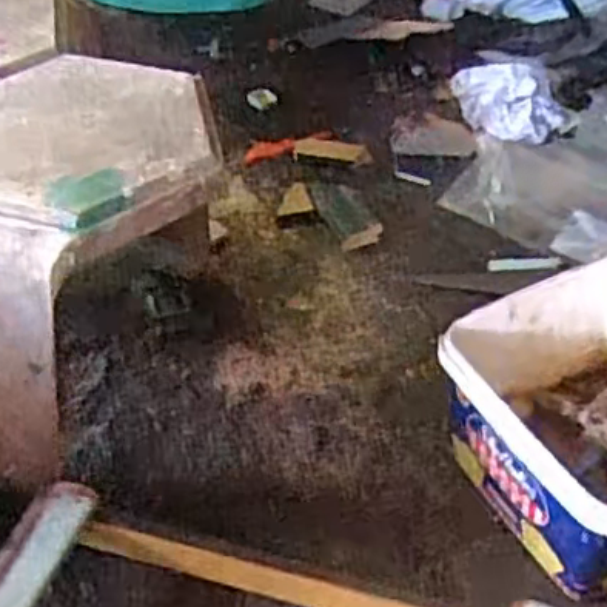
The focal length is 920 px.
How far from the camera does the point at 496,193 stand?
3.171 feet

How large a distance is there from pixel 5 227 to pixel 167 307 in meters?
0.303

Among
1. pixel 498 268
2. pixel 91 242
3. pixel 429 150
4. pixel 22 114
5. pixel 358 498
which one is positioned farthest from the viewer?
pixel 429 150

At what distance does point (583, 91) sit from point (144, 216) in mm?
634

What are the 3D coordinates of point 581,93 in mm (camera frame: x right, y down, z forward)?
(307, -233, 1033)

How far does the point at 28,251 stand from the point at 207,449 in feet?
0.781

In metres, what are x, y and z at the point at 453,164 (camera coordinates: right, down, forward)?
(0.165, -0.154, 1.021)

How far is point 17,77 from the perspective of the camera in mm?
663

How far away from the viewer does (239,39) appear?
1266mm

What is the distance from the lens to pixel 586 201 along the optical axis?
3.069ft

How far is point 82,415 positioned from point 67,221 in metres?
0.251

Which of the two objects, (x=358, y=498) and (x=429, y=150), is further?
(x=429, y=150)

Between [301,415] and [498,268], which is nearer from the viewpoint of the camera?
[301,415]

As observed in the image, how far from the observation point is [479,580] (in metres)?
0.634

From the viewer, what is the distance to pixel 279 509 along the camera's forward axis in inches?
26.84

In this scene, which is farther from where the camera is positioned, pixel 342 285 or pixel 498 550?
pixel 342 285

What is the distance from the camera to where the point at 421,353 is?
0.809 metres

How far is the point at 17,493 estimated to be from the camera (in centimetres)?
67.5

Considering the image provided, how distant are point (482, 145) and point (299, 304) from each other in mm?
298

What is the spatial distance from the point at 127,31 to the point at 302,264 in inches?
21.61

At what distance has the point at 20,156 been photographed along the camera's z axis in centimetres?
59.4

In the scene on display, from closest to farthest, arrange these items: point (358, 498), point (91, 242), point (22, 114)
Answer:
point (91, 242) → point (22, 114) → point (358, 498)

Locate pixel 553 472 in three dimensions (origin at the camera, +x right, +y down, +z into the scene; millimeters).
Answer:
(158, 107, 584)
